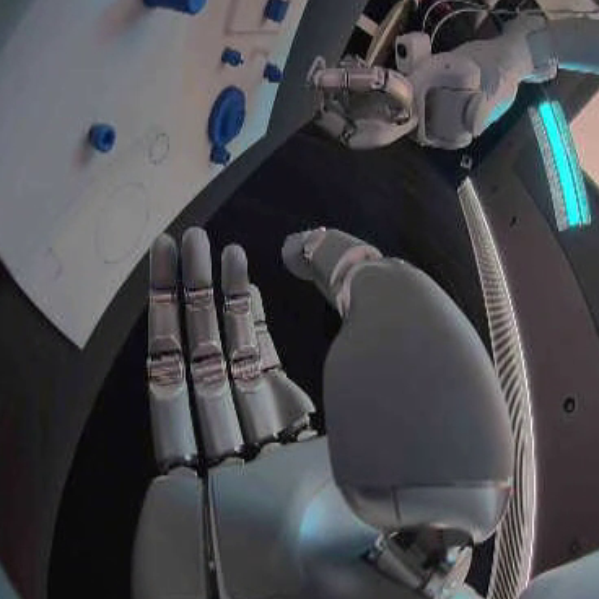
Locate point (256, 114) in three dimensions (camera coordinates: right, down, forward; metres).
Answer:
(-0.071, -0.230, 0.295)

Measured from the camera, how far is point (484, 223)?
1501 millimetres

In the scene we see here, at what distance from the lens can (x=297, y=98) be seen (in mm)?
422

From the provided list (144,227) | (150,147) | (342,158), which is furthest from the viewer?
(342,158)

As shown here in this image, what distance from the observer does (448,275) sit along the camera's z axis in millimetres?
1229

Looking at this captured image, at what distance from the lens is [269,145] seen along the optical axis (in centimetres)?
43.7

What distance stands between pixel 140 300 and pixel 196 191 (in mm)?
130

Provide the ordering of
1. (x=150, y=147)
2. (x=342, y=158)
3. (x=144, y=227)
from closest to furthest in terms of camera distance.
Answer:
(x=150, y=147)
(x=144, y=227)
(x=342, y=158)

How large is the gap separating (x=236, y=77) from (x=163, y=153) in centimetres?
11.2

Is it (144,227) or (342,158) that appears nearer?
(144,227)

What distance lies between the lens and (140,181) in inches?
6.02

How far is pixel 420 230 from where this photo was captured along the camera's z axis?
4.258 feet

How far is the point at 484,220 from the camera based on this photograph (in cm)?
150.7

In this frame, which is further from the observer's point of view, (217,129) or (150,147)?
(217,129)

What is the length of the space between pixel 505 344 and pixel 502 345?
23 mm

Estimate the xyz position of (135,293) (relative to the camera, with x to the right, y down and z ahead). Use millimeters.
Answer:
(-196, -8, 222)

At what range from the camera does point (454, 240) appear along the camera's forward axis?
1.48 metres

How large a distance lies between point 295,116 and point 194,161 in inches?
14.82

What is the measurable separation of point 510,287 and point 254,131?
1.66 m

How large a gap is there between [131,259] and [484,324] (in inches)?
68.40

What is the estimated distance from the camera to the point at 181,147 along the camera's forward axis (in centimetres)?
18.4

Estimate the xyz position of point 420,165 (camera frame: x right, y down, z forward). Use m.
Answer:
(1.188, -1.101, 1.832)
